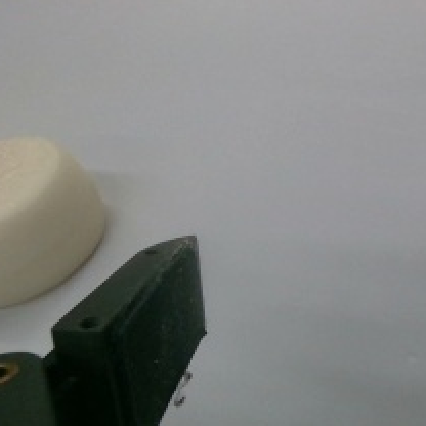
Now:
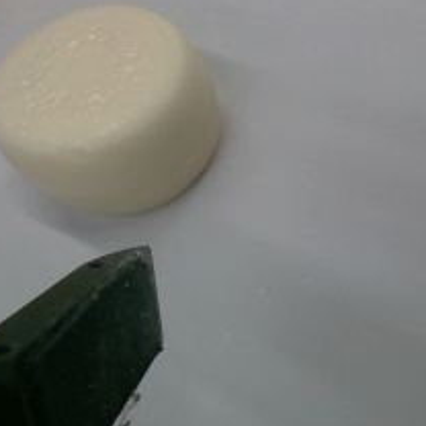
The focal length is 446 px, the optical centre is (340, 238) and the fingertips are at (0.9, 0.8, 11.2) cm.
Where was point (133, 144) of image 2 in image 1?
[12, 227]
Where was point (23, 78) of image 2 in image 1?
out of view
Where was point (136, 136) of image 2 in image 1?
[14, 219]
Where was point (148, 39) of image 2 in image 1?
[30, 153]
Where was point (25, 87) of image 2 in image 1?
out of view
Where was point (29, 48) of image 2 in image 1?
out of view
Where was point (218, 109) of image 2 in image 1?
[102, 206]
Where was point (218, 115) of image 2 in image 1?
[100, 207]
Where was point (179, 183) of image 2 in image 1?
[64, 264]
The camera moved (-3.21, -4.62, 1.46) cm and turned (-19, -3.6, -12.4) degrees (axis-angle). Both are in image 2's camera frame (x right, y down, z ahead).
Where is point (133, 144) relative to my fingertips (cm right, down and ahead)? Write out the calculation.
In image 1: (12, 227)
Lens distortion: small
Corrected for the turn = (12, 227) rotated by (19, 3.6, 12.4) degrees = (52, 4)
Disparity in y = 4 - 144 = -140 px
Pixels from centre = 4 - 238 = -234 px
Depth = (focal length × move down - pixels from centre × move ahead) / disparity = (446 × (-4.62) - (-234) × 1.46) / (-140) = (-2060.52 - (-341.64)) / (-140) = -1718.88 / (-140) = 12.3 cm
Right of the camera = (x - centre x) × depth / focal length = (133 - 340) × 12.3 / 446 = -5.7 cm
Down from the camera = (y - centre y) × depth / focal length = (144 - 238) × 12.3 / 446 = -2.6 cm
From the fingertips = (right, down, depth) - fingertips = (-5.7, -2.6, 12.3) - (0.9, 0.8, 11.2) = (-6.6, -3.4, 1.1) cm
Between the fingers? no
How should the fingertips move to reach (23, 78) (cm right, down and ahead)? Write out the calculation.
In image 1: out of view, so can't triangulate
Depth ≈ 12.8 cm
Right of the camera = (x - centre x) × depth / focal length = (23 - 340) × 12.8 / 446 = -9.1 cm
Down from the camera = (y - centre y) × depth / focal length = (78 - 238) × 12.8 / 446 = -4.6 cm
From the fingertips = (right, down, depth) - fingertips = (-9.1, -4.6, 12.8) - (0.9, 0.8, 11.2) = (-10.0, -5.4, 1.6) cm
Between the fingers? no
